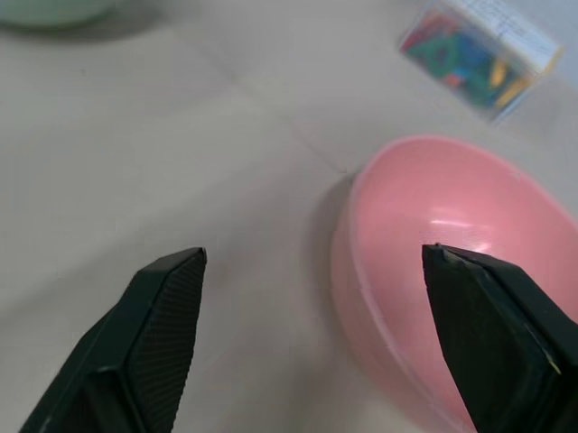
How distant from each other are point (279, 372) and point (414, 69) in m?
0.33

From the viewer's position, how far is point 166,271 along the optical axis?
77 mm

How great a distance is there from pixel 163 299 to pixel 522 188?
21.7 centimetres

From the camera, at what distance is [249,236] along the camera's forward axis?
18.7 cm

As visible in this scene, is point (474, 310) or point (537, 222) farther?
point (537, 222)

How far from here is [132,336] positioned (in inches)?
2.40

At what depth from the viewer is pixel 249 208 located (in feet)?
0.65

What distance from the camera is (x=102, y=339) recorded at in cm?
6.1

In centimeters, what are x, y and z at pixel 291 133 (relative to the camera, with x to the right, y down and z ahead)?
(0.5, -5.6, 24.2)

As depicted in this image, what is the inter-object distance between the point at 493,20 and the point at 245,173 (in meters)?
0.28

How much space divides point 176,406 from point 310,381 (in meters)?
0.09

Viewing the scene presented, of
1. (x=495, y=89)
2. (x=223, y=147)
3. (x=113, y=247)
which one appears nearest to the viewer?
(x=113, y=247)

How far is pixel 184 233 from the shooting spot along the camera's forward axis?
0.17 m

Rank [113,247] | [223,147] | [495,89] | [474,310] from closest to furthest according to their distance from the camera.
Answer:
[474,310] < [113,247] < [223,147] < [495,89]

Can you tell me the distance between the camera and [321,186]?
0.23 meters

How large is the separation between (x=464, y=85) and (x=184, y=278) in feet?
1.15

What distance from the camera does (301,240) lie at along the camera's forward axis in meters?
0.20

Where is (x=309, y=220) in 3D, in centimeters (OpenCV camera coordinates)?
(1.5, 0.2, 20.8)

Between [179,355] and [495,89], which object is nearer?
[179,355]

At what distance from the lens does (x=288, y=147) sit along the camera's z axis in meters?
0.23

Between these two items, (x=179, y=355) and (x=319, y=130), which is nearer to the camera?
(x=179, y=355)

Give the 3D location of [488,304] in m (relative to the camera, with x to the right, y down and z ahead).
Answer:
(0.040, 0.017, 0.069)

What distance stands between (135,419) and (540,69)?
38.7cm
